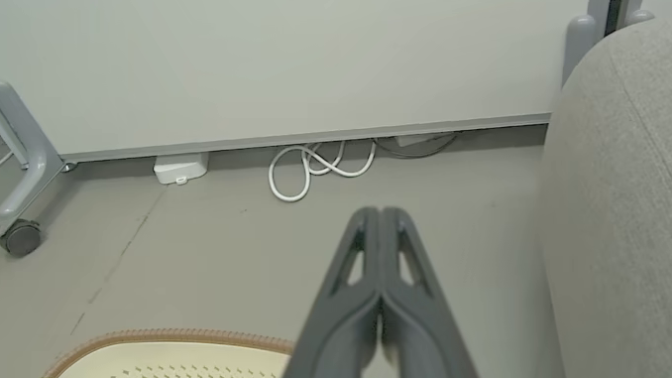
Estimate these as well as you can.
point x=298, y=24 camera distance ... 73 centimetres.
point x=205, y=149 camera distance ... 91 centimetres.
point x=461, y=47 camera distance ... 71 centimetres.
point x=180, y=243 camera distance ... 82 centimetres.
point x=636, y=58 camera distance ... 37 centimetres.
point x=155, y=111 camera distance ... 87 centimetres.
